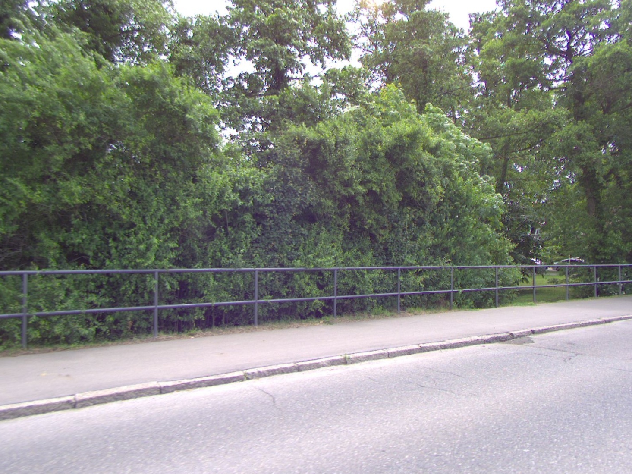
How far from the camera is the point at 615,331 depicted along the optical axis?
8854 millimetres

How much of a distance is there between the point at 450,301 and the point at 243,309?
572 centimetres

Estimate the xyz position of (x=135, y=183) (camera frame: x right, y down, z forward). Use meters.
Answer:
(-3.14, -0.90, 7.17)

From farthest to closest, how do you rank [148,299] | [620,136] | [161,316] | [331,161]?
[620,136] > [331,161] > [161,316] > [148,299]

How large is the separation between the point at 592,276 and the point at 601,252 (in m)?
1.05

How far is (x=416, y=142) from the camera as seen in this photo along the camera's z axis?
10.6 metres

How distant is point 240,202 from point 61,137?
324cm

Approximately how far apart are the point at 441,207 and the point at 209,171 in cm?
658

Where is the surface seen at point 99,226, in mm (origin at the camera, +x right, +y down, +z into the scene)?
(-3743, -179, 7091)

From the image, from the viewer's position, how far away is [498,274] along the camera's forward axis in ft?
43.6

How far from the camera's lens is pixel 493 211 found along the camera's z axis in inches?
527

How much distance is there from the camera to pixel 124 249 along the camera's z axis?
7083 mm

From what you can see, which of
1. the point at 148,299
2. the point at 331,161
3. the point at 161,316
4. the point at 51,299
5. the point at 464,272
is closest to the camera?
the point at 51,299

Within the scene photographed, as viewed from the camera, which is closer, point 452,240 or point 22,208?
point 22,208

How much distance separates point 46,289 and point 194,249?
2.51m

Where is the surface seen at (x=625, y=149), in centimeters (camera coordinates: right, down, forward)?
(1212, -331, 1775)

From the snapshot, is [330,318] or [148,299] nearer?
[148,299]

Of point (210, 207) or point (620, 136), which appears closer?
point (210, 207)

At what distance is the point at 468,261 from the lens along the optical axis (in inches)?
477

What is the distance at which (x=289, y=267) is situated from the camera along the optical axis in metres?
8.78

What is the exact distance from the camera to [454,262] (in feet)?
38.2

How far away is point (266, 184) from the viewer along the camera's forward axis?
28.3 ft

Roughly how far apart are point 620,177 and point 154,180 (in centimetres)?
2598
